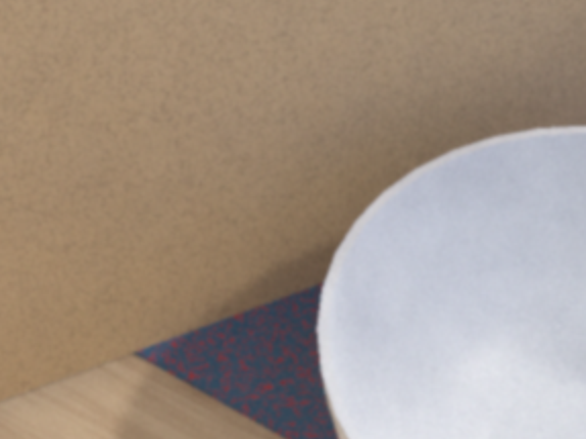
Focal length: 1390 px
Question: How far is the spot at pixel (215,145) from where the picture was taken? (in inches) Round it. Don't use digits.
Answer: seventeen inches

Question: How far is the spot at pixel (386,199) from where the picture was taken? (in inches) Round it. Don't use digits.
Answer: seventeen inches

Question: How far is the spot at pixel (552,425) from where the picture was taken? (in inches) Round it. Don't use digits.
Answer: seventeen inches

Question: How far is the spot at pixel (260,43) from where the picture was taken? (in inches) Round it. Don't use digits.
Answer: sixteen inches

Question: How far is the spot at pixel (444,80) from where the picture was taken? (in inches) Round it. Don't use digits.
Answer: eighteen inches

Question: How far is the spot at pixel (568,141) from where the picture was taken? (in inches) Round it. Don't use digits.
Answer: seventeen inches

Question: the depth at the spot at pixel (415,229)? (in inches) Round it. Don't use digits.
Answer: seventeen inches

